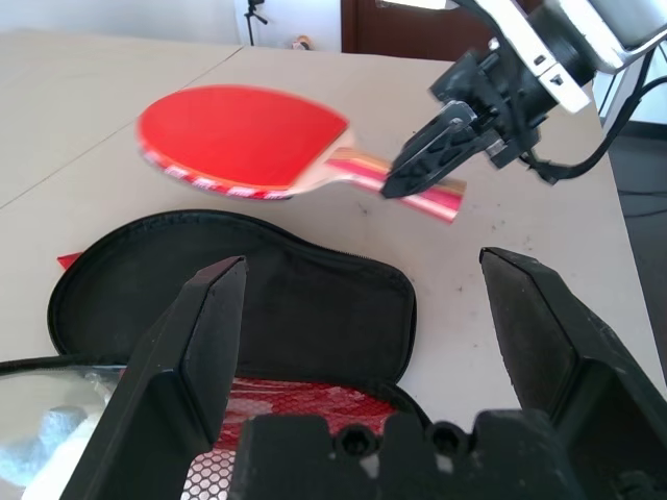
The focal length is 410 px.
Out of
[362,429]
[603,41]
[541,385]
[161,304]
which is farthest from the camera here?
[161,304]

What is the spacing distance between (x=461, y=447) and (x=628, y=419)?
0.033 metres

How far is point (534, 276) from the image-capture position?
0.098 metres

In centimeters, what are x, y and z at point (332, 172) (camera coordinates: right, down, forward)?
(-0.1, -5.8, 30.5)

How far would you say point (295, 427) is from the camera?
61 mm

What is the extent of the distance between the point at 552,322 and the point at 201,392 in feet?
0.246

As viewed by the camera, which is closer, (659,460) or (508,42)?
(659,460)

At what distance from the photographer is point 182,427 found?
3.23 inches

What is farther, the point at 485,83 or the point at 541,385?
the point at 485,83

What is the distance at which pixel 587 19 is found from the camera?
0.704 feet

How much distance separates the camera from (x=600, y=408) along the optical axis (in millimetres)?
74

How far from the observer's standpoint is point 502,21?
230 mm

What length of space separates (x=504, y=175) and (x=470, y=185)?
48 mm

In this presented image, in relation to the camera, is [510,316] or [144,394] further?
[510,316]

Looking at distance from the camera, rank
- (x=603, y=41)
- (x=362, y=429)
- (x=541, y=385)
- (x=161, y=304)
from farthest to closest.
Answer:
(x=161, y=304) > (x=603, y=41) > (x=541, y=385) > (x=362, y=429)

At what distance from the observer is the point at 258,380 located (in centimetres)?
24.0

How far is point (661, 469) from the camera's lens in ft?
0.205

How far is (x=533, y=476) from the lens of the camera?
52 millimetres

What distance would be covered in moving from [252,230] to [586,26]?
0.911 ft

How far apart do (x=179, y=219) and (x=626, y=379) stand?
0.363 meters

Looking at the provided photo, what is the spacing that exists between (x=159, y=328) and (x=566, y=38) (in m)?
0.254

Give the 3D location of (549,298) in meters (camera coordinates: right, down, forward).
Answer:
(0.048, 0.011, 0.091)

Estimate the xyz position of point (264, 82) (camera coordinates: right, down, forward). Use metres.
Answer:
(-0.111, -0.265, 0.646)
